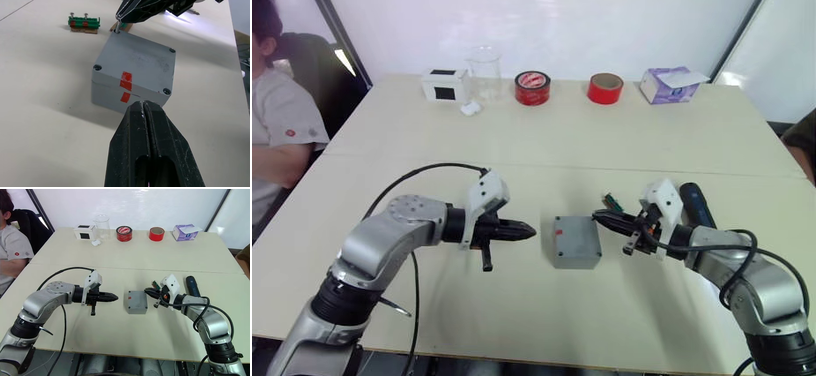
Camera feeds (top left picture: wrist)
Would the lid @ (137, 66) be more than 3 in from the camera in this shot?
yep

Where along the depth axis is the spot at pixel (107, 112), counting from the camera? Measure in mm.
171

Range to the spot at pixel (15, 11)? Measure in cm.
23.7

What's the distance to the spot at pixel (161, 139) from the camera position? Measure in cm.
6.1

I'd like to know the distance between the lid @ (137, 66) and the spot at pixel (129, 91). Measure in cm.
2.5

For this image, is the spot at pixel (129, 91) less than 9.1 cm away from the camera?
nope

